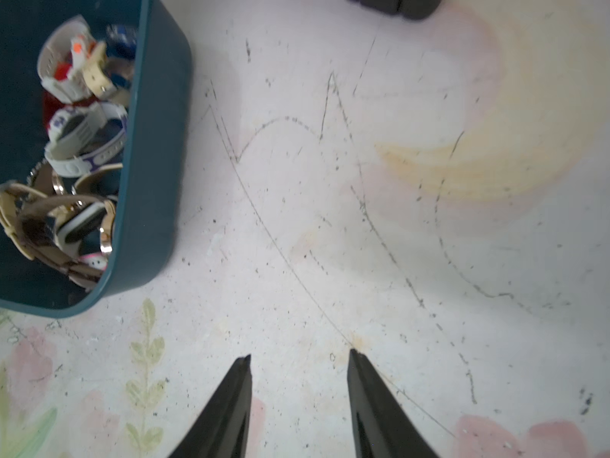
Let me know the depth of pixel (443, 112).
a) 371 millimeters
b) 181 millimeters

b)

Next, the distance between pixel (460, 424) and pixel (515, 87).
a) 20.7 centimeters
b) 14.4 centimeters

a)

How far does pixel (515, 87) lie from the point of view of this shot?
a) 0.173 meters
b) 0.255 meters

a)

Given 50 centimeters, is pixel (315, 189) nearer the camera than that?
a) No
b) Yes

b)

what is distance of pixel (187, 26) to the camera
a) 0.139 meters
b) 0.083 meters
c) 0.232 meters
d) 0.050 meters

c)

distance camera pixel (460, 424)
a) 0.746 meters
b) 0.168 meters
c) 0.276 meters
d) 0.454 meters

b)

